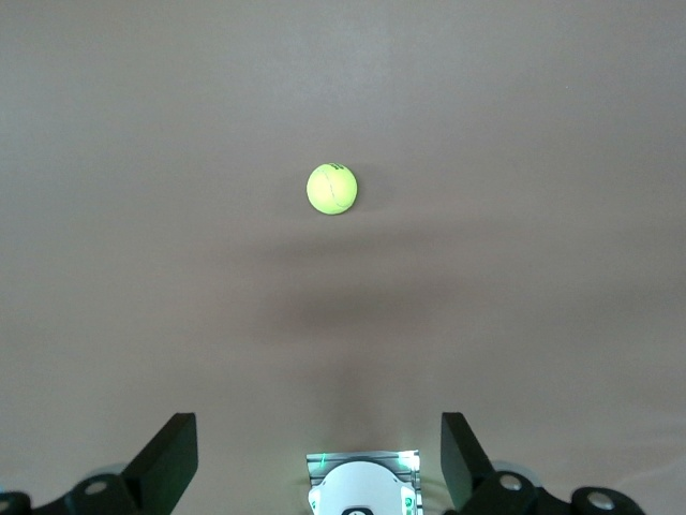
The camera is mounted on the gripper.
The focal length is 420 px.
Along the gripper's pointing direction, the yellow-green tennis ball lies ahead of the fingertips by 37 cm.
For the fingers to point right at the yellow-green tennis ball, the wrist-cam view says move up.
